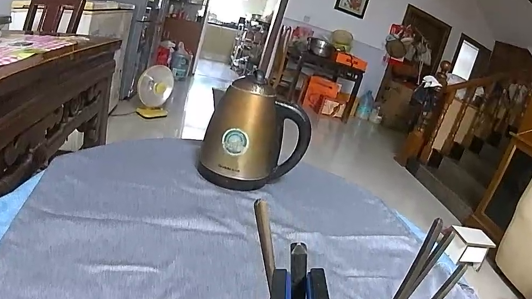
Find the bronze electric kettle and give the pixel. (251, 134)
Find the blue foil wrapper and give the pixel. I'd need a view that shows the blue foil wrapper, and this one doesn't.
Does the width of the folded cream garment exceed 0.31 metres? I don't see any folded cream garment in this image.
